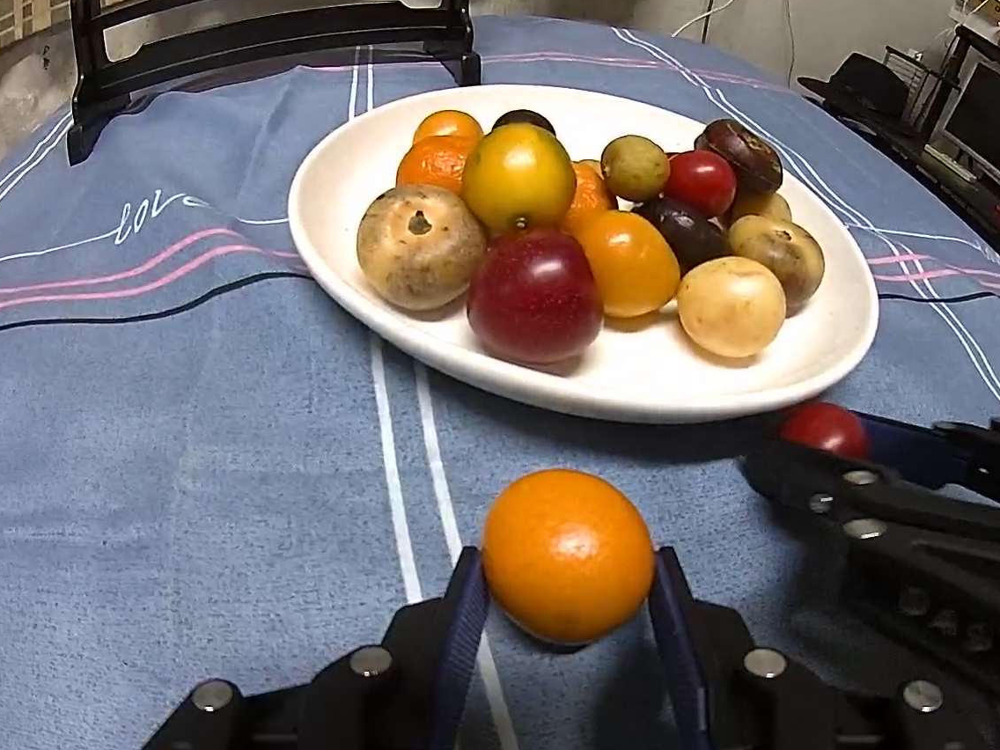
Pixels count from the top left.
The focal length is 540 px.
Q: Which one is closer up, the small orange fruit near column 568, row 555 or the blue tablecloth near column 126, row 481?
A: The small orange fruit is closer.
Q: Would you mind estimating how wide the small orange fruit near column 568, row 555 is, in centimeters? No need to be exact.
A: About 3 cm across.
